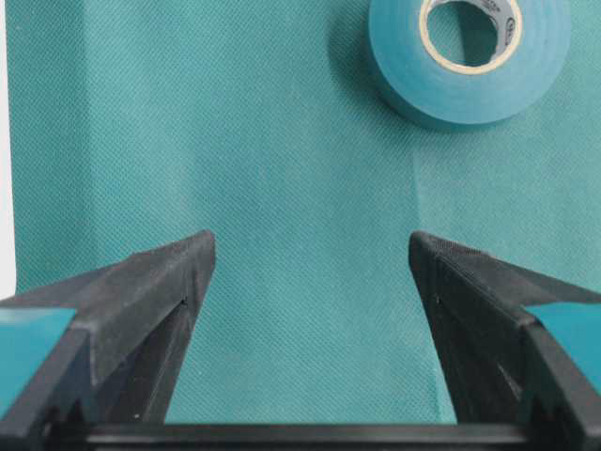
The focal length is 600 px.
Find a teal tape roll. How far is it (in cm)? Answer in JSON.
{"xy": [437, 93], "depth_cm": 20.8}
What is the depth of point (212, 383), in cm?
22.1
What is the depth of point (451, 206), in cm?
22.5
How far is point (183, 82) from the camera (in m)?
0.23
